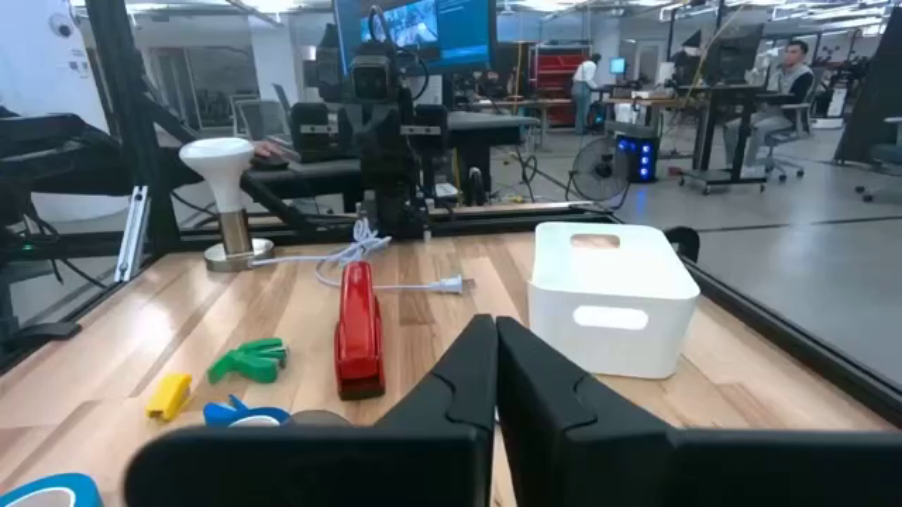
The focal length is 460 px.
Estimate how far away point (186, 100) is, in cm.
337.8
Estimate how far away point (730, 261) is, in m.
3.009
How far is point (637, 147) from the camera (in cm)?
451.3
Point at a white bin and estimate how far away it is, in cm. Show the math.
Pixel: (612, 293)
Opposite edges: (528, 290), (694, 306)
Apparent span = sqrt((694 - 528)**2 + (306 - 290)**2) = 167 px
Real span ~ 13.1 cm
Distance from the camera = focal length * real span / apparent span = 460 * 13.1 / 167 = 36.1 cm
